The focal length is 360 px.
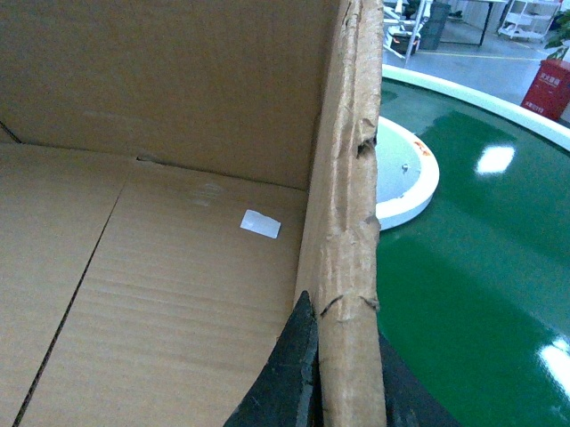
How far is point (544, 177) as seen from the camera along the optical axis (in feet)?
2.92

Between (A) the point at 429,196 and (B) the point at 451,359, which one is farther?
(A) the point at 429,196

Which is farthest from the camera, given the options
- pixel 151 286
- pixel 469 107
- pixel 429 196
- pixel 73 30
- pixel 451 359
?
pixel 469 107

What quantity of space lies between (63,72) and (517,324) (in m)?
0.61

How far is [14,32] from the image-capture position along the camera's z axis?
8.43 inches

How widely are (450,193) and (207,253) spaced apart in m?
0.67

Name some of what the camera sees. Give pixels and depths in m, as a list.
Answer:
- white round hub (404, 173): 0.910 m

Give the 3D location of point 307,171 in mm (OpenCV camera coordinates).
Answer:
(14, -39, 286)

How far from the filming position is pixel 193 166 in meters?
0.31

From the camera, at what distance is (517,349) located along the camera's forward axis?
0.49m

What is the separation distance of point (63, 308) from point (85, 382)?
54 mm

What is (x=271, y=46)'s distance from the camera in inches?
7.54

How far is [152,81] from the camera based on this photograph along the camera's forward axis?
0.23m

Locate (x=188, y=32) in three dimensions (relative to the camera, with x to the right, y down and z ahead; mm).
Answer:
(-55, -102, 193)

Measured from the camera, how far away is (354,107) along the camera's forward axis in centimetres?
9.4

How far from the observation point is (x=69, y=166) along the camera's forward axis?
30.6cm

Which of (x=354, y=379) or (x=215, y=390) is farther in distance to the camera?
(x=215, y=390)

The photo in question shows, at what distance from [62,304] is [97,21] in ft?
0.60
